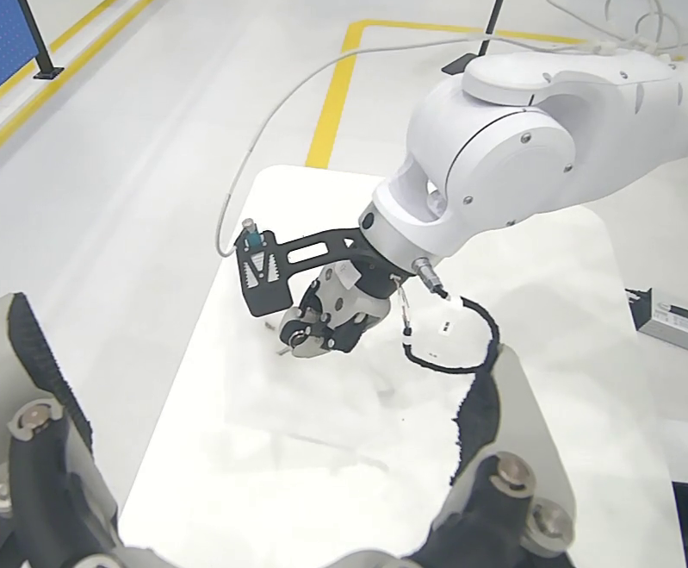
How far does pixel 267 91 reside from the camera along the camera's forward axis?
2.22 meters

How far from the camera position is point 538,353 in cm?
59.8

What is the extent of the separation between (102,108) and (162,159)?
0.64 m

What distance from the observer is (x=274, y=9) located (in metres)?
2.93

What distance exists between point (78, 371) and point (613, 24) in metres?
3.81

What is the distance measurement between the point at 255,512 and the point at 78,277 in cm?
127.2

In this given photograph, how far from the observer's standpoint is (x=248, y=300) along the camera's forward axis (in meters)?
0.31

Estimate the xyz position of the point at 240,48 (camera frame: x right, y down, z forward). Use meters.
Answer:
(-0.625, -1.450, 2.530)

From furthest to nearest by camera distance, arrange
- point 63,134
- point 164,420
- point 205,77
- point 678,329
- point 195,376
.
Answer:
1. point 205,77
2. point 63,134
3. point 678,329
4. point 195,376
5. point 164,420

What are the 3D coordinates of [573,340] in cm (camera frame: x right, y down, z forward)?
(30.7, 7.8, 61.7)

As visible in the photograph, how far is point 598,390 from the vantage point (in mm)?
574

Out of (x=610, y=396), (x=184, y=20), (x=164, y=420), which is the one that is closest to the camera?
(x=164, y=420)

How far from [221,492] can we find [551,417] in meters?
0.41

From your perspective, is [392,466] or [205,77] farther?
[205,77]

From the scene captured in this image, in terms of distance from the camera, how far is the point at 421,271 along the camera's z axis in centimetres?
32.9

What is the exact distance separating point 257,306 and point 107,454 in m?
0.97

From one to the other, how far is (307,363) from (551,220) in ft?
1.62

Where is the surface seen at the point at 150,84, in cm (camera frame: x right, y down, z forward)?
(-107.6, -114.0, 221.0)

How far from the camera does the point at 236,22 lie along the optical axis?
109.31 inches

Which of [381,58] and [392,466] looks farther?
[381,58]

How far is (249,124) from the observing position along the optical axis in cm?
201.3

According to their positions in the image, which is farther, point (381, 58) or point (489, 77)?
point (381, 58)

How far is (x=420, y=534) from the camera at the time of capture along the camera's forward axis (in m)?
0.43
